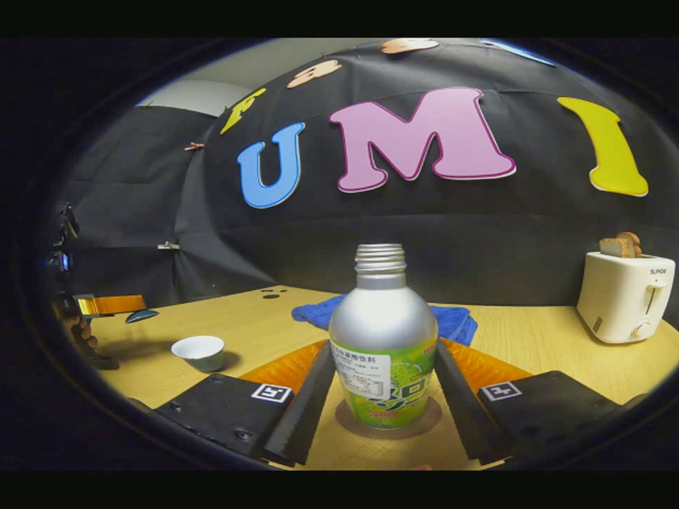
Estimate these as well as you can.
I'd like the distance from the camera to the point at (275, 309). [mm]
Somewhere near 550 millimetres.
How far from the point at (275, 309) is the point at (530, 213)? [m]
My estimate is 0.616 metres.
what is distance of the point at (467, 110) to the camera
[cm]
29.6 centimetres, roughly.
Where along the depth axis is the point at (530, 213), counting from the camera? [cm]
About 28.9 centimetres from the camera.
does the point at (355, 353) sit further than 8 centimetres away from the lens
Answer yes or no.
Yes.
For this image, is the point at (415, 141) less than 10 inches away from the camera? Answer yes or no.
No.
